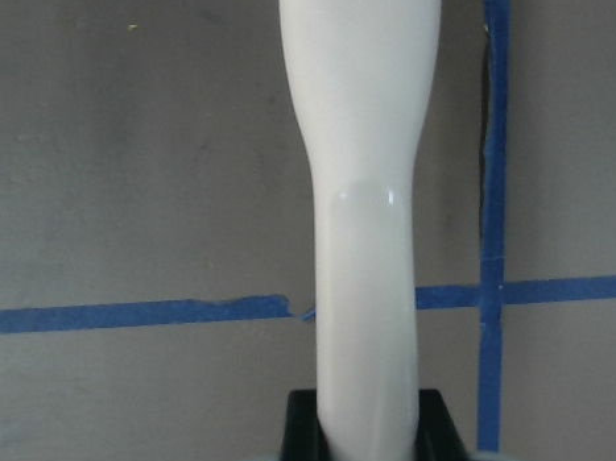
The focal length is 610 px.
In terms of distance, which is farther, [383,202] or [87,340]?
[87,340]

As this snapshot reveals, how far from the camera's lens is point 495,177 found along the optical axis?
0.24 m

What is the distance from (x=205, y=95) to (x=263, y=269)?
0.07 metres

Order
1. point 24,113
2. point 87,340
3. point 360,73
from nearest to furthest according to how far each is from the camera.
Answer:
point 360,73
point 24,113
point 87,340

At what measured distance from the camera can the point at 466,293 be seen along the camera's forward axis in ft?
0.83

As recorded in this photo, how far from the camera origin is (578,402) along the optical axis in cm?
26.6

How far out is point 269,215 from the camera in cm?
24.3

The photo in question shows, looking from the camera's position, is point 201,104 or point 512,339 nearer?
point 201,104

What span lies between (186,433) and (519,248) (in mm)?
159

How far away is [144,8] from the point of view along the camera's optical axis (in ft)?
0.73

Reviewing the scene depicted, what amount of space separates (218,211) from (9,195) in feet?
0.26

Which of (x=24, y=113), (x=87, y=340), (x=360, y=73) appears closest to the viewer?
(x=360, y=73)

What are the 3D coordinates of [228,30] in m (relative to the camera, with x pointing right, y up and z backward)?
(-0.029, 0.074, -0.226)

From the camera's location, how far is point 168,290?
0.25 m

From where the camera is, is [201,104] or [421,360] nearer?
[201,104]

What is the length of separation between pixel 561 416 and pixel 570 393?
0.038ft

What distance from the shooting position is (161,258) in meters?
0.24

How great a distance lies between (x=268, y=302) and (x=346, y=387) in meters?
0.12

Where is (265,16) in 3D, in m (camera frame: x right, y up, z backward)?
(-0.016, 0.080, -0.225)

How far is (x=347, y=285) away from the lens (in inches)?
5.30

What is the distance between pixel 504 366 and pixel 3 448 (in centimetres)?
21.4

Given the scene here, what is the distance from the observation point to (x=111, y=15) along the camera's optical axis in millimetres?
223

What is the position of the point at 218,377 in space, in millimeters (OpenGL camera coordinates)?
(-37, -61, -257)
